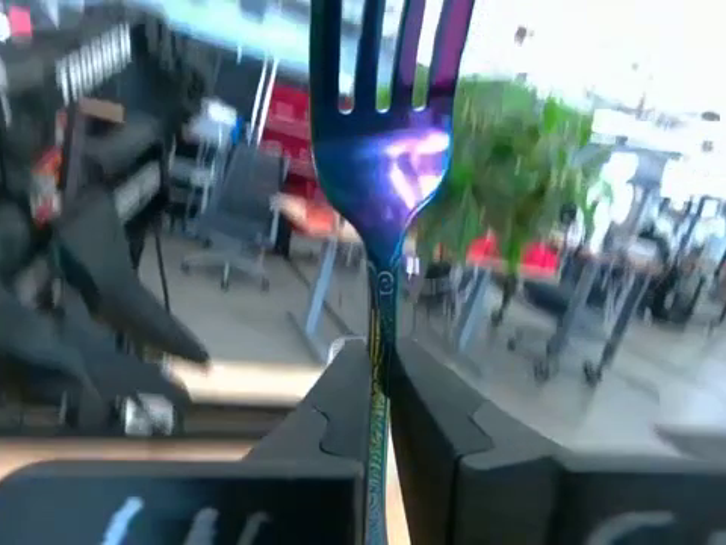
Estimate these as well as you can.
camera-to-blue-handled fork at (360, 150) distance	0.10 meters
distance camera to the spot at pixel (375, 135)	0.10 meters
the spot at pixel (331, 256) camera range	2.84 meters
